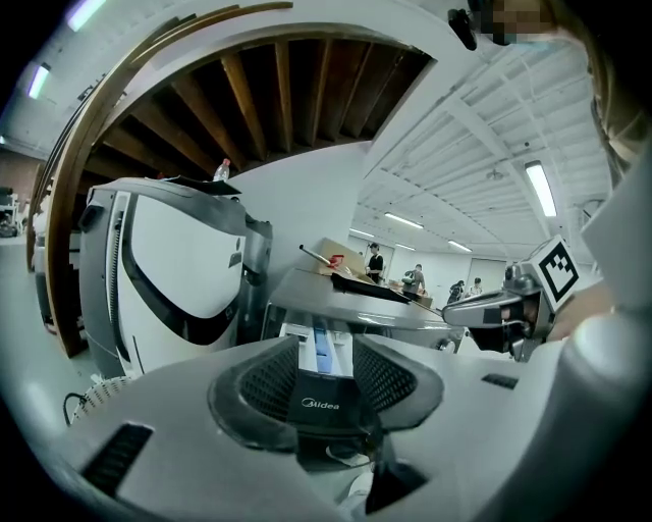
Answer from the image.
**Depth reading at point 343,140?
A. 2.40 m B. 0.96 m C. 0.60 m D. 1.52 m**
D.

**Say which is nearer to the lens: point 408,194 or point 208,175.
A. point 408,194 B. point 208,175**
B.

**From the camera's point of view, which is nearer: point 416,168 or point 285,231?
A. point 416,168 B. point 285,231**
B.

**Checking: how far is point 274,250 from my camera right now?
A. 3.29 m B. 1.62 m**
B.

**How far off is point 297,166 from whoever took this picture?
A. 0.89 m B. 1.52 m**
B.

